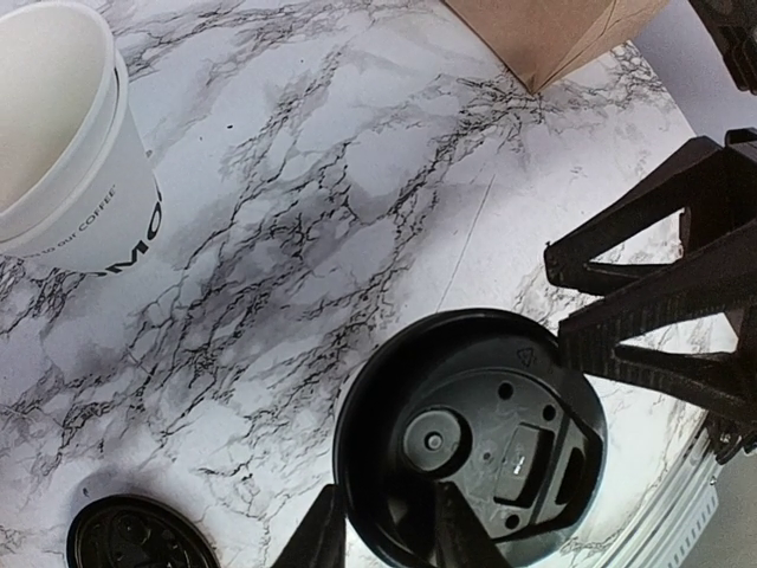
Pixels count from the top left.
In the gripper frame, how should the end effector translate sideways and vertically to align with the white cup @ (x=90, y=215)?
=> 10.1 cm left, 6.5 cm up
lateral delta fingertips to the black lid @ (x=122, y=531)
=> 14.4 cm left
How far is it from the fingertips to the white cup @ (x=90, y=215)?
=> 12.9 cm
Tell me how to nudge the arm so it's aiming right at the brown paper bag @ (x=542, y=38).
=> 11.9 cm right, 16.0 cm up
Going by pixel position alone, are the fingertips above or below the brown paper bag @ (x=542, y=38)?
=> Below
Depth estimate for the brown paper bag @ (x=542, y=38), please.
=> 24.9 cm
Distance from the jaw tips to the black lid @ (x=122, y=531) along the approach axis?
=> 2.6 cm
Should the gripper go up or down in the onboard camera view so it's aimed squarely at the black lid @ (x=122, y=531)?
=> Down
